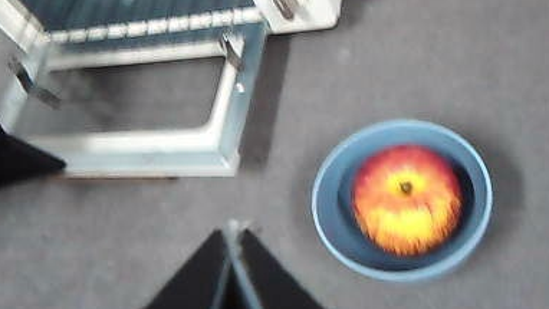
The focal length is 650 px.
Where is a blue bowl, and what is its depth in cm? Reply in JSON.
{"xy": [352, 247], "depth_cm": 47.0}
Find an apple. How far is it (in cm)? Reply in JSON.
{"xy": [406, 186], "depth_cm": 44.4}
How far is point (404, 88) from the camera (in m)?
0.555
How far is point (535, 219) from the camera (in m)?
0.457
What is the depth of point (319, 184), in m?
0.481
